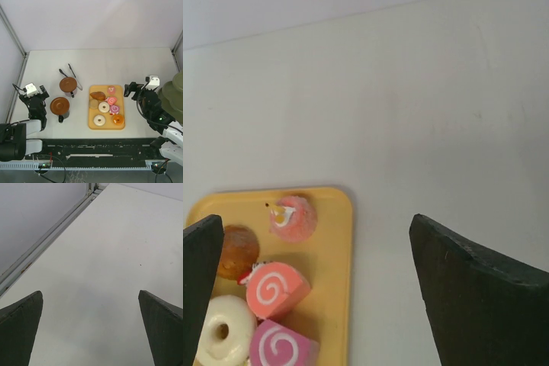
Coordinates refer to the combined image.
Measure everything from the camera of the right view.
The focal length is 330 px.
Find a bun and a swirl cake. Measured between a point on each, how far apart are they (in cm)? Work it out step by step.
Bun: pixel (237, 249), depth ≈ 37.4 cm
Swirl cake: pixel (274, 288), depth ≈ 32.7 cm
Difference across the image ≈ 5.7 cm
Depth difference = 37.4 - 32.7 = 4.7 cm
Distance = √(difference across the image² + depth difference²) = √(5.7² + 4.7²) = 7.4 cm
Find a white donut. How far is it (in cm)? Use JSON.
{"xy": [220, 328], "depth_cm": 33.5}
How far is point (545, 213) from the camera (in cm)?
32.9
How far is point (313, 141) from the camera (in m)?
0.46
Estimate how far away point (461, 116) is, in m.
0.41
